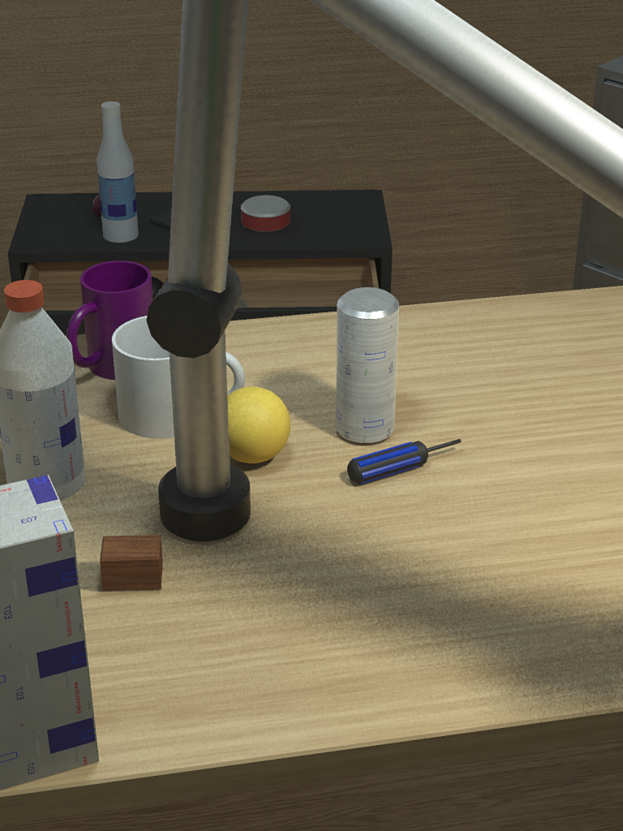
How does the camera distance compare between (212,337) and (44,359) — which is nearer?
(212,337)

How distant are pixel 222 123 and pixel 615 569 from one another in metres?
0.465

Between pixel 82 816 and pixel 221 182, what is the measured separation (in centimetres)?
125.2

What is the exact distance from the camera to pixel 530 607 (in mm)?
1096

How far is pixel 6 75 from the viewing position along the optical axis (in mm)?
4517

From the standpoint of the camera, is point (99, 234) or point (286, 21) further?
point (286, 21)

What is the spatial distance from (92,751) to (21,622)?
5.06 inches

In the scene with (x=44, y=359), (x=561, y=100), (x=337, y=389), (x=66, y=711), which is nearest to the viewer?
(x=561, y=100)

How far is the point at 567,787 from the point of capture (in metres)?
2.047

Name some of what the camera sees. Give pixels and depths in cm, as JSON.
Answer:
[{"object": "mug", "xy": [108, 310], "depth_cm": 133.4}, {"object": "ball", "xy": [256, 424], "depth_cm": 121.5}]

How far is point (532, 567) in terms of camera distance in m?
1.137

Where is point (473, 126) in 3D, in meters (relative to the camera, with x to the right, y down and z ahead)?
(0.469, -0.837, 4.164)

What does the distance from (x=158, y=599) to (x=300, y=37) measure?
13.077 ft

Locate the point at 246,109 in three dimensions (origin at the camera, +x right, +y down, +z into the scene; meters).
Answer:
(-0.194, -0.911, 4.277)

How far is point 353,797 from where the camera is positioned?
203.1 centimetres

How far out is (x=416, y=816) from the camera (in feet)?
6.567

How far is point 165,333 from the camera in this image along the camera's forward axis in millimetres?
1067

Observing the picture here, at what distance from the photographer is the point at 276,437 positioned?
1225 millimetres
